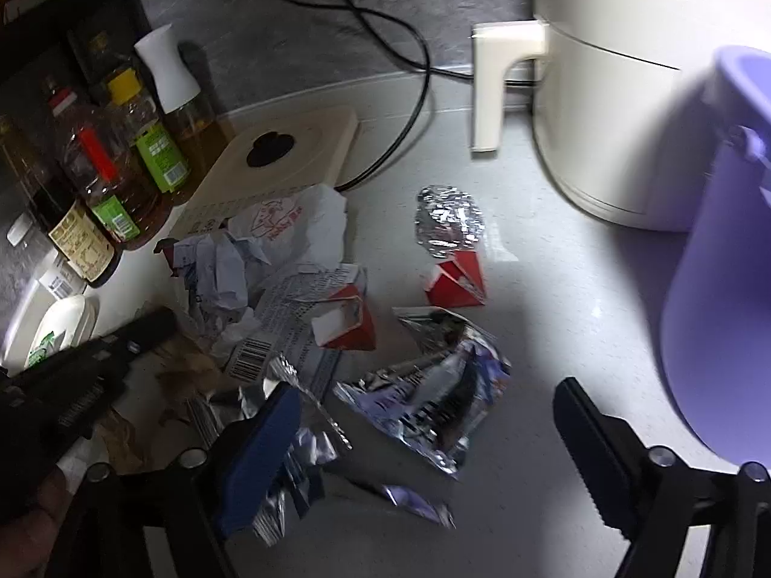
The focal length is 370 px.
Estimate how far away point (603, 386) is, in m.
0.190
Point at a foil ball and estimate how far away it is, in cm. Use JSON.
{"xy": [448, 224], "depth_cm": 24.6}
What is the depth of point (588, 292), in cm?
23.0
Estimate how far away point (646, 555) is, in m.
0.042
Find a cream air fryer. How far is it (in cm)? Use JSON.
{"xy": [655, 49], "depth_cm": 14.2}
